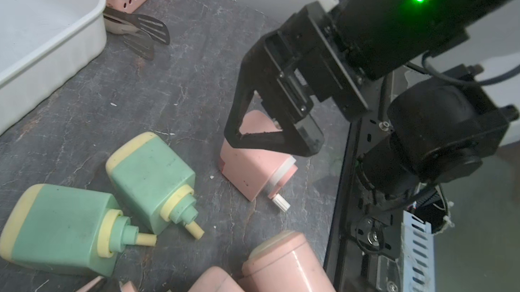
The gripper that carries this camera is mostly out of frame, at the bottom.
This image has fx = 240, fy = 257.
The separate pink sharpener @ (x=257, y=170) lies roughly 6.1 inches from the fingertips.
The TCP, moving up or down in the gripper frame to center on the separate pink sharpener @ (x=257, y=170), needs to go 1.5 inches down.
